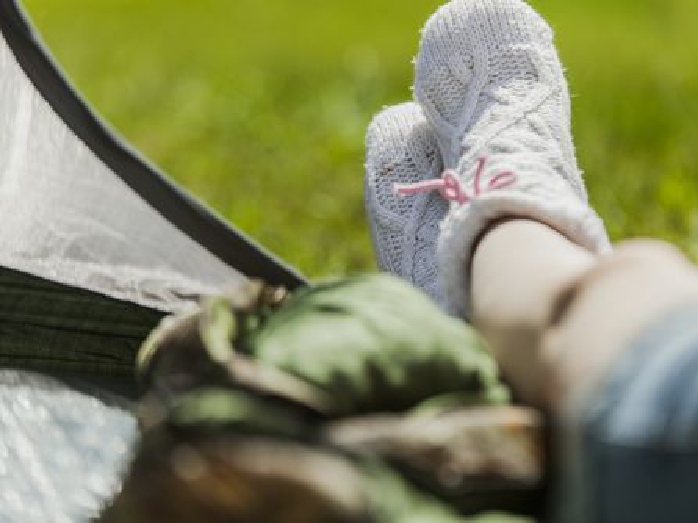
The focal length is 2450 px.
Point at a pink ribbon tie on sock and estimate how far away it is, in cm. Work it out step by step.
Pixel: (457, 185)
Endpoints: (395, 191), (515, 177)
Apparent size = sqrt((515 - 395)**2 + (191 - 177)**2) = 121 px
Actual size ~ 7.5 cm
Depth = focal length * actual size / apparent size = 2450 * 7.5 / 121 = 151.9 cm
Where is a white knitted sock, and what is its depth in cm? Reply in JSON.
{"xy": [498, 126], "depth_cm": 161.3}
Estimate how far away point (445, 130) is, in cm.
168.4
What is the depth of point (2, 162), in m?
1.639
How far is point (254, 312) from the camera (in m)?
1.306
